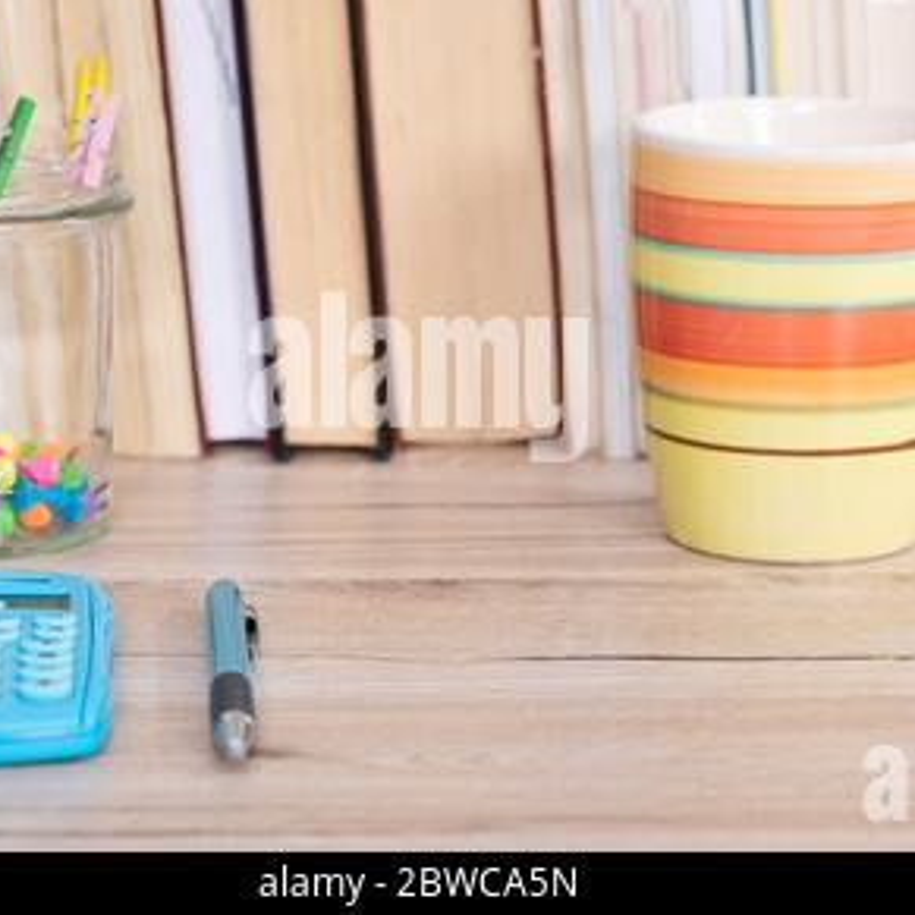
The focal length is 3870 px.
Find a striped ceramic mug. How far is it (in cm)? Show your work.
Position in the image: (819, 322)
Edges: (800, 561), (837, 102)
Apparent span = sqrt((837 - 800)^2 + (561 - 102)^2) = 460 px
Actual span ≈ 10.6 cm
Distance = focal length * actual span / apparent span = 3870 * 10.6 / 460 = 89.2 cm
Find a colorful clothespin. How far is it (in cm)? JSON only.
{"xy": [7, 149], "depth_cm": 90.4}
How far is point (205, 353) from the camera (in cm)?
98.5
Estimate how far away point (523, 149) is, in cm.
96.6
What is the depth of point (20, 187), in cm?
92.9
